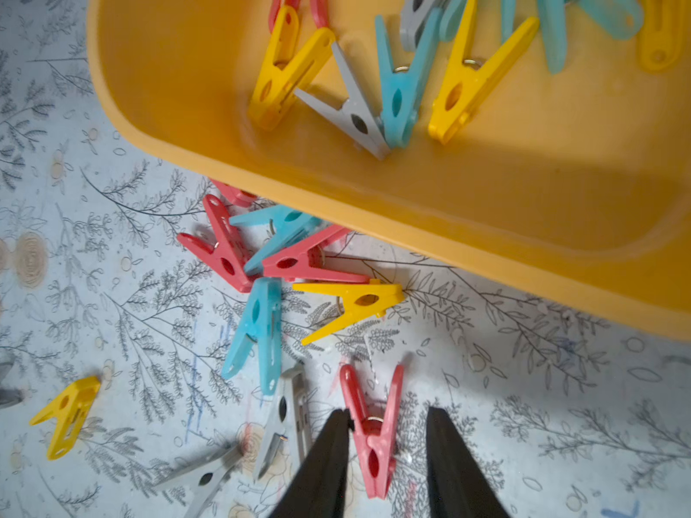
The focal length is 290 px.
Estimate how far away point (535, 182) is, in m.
0.13
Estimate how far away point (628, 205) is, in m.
0.12
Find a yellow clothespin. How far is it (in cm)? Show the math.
Location: (70, 407)
Edges: (54, 398), (81, 428)
Apparent size = √((81 − 54)² + (428 − 398)²) = 40 px
Actual size ≈ 2.6 cm
Depth = focal length × actual size ÷ apparent size = 290 × 2.6 ÷ 40 = 18.9 cm
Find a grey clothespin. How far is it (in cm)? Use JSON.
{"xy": [355, 119], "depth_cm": 13.7}
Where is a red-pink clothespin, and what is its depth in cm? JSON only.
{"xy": [375, 430], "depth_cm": 14.3}
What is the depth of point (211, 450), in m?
0.17
